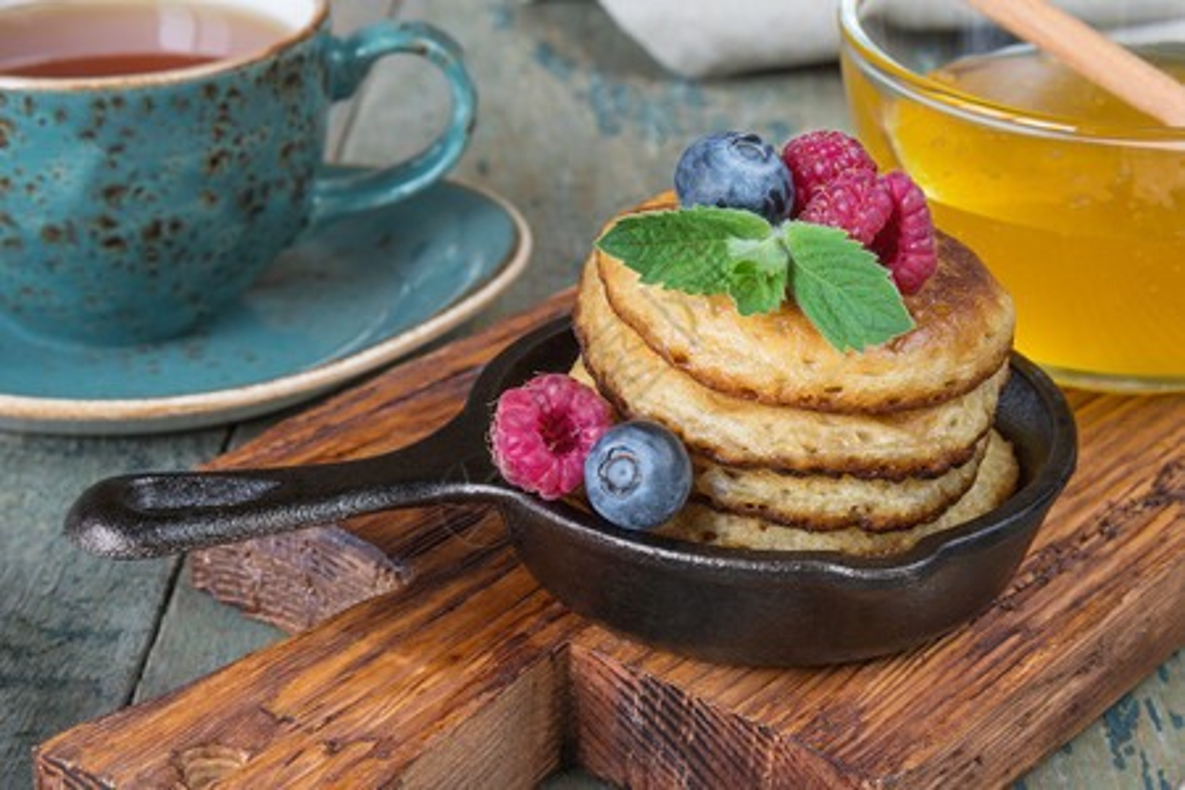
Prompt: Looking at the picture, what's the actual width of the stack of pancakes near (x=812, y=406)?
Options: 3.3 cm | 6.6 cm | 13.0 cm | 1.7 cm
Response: 6.6 cm

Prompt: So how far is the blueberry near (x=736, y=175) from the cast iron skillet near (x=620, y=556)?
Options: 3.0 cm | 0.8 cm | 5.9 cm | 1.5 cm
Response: 5.9 cm

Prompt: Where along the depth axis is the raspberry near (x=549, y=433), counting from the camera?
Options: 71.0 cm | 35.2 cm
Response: 35.2 cm

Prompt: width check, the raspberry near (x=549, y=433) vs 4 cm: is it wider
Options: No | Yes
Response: No

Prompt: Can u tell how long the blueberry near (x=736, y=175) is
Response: 1.7 cm

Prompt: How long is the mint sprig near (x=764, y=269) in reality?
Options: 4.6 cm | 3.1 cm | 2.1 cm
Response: 4.6 cm

